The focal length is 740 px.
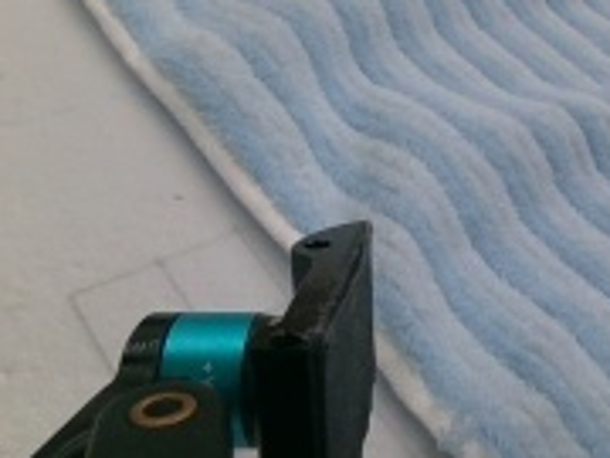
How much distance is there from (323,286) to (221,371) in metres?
0.01

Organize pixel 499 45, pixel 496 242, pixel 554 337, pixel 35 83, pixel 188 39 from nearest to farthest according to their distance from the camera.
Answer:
pixel 554 337 → pixel 496 242 → pixel 35 83 → pixel 188 39 → pixel 499 45

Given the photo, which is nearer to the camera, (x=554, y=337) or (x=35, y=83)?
(x=554, y=337)

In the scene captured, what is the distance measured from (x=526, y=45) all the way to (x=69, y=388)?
0.19 metres

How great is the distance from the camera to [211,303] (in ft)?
0.55

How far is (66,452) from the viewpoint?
0.07 metres

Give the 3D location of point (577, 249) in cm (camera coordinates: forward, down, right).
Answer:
(19.1, 0.5, 7.4)

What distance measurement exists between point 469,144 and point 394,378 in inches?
3.44

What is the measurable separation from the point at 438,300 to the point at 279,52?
10.3cm

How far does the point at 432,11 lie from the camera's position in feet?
0.87

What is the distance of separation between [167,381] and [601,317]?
134 millimetres

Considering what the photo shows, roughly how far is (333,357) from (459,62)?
190 mm

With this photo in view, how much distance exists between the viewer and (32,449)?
143 millimetres

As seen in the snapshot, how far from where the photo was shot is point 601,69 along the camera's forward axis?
255 millimetres

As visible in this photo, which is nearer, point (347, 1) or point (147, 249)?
point (147, 249)

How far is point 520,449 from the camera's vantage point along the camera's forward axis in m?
0.15

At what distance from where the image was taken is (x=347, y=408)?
84 mm

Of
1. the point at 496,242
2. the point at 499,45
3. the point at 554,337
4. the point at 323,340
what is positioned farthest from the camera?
the point at 499,45

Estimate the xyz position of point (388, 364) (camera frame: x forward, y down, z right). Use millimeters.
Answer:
(161, 30, 19)

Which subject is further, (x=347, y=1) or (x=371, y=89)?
(x=347, y=1)

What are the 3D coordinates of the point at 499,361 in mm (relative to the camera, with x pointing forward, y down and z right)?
(164, 31, 45)

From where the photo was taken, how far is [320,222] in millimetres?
188

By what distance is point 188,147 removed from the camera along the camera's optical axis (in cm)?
20.2
